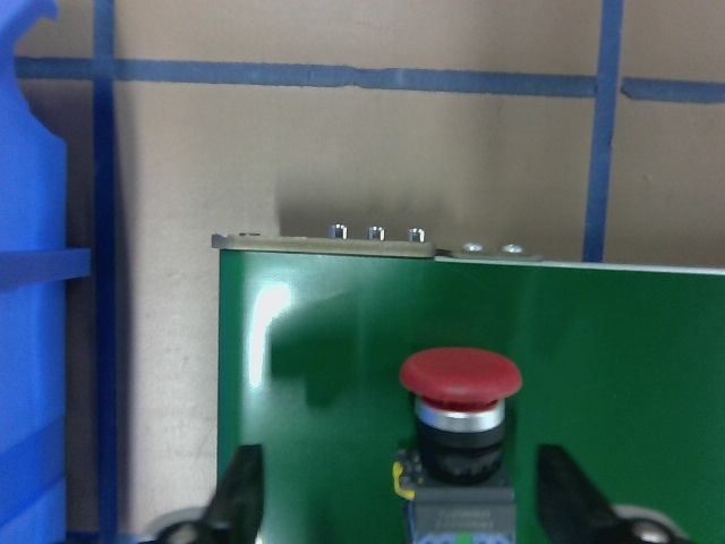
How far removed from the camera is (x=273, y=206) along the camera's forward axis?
25.7cm

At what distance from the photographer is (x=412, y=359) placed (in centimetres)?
19.3

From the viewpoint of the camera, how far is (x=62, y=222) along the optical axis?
0.25 metres

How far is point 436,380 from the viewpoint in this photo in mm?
182

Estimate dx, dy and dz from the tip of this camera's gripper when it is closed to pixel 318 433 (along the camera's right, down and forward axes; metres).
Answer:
(-0.030, 0.003, 0.039)

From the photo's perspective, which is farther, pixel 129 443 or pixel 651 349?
pixel 129 443

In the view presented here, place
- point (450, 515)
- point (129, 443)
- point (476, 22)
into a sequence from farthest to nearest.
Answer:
point (129, 443) > point (476, 22) > point (450, 515)

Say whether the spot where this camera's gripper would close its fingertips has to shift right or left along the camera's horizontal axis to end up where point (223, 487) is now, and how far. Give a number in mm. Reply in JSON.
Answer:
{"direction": "left", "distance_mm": 46}

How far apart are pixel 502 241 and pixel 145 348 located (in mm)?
186

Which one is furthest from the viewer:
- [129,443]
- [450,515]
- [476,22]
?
[129,443]

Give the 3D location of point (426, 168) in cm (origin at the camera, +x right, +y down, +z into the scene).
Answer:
(3.0, -5.1, 25.5)

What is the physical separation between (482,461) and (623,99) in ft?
0.60

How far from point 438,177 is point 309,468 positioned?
0.475 ft

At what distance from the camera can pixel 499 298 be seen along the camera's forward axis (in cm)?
19.2

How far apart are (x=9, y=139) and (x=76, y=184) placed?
52mm

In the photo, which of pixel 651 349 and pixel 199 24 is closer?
pixel 651 349

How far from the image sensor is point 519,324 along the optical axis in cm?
19.4

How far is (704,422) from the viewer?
0.20 metres

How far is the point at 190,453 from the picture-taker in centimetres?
27.1

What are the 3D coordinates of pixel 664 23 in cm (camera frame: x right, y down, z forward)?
(14.1, -11.8, 24.7)

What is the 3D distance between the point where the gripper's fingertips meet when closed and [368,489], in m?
0.05

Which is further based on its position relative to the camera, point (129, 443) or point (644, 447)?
point (129, 443)

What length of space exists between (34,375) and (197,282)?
0.08 m

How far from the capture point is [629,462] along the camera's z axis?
0.654ft

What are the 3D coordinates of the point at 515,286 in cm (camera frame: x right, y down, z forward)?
(5.5, 0.4, 19.2)

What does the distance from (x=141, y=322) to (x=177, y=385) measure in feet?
0.12

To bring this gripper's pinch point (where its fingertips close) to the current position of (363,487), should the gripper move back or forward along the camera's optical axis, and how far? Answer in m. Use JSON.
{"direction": "forward", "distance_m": 0.040}
